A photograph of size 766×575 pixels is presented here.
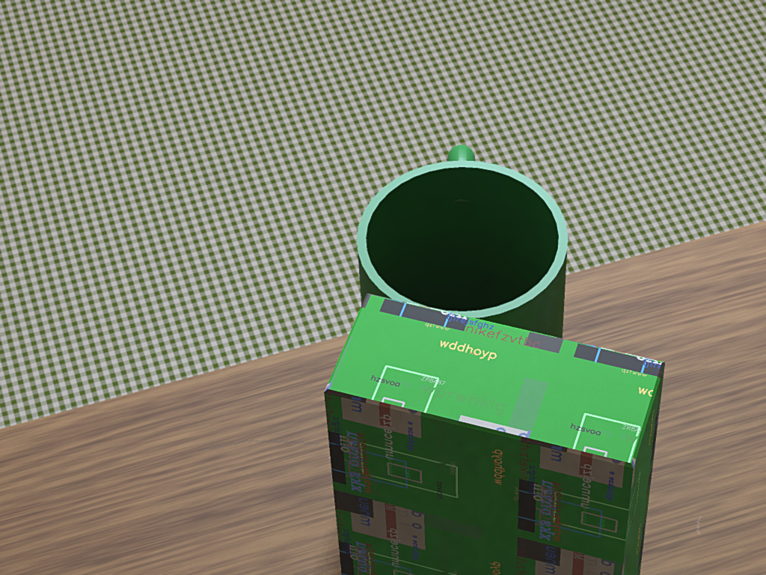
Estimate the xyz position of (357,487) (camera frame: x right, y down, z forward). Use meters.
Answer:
(-0.007, 0.056, 0.559)

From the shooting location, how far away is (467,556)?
568 millimetres

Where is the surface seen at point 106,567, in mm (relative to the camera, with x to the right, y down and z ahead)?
(-97, 98, 696)

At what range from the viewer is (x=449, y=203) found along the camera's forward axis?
68.4 cm

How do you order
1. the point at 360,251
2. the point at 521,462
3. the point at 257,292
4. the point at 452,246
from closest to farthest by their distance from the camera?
1. the point at 521,462
2. the point at 360,251
3. the point at 452,246
4. the point at 257,292

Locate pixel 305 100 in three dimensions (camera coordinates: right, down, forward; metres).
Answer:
(-0.070, -0.170, 1.805)

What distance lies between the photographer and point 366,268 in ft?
2.110

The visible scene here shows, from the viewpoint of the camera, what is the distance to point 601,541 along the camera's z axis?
54.0 cm

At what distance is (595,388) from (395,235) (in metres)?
0.172

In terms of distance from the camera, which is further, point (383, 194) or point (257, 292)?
point (257, 292)

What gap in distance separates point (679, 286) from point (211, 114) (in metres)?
1.074

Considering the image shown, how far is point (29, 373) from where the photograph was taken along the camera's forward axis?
1.613 meters

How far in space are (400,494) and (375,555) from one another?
0.121ft

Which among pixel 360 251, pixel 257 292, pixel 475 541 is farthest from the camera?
pixel 257 292

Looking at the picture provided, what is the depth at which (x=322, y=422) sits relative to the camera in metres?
0.734

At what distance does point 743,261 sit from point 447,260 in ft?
0.449

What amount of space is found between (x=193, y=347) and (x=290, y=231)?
0.477 feet

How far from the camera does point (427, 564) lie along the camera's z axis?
0.578 meters

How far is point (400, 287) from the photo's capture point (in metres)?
0.706

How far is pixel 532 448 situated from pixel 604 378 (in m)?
0.029

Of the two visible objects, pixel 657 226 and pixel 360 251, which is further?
pixel 657 226

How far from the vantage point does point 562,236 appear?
0.649m
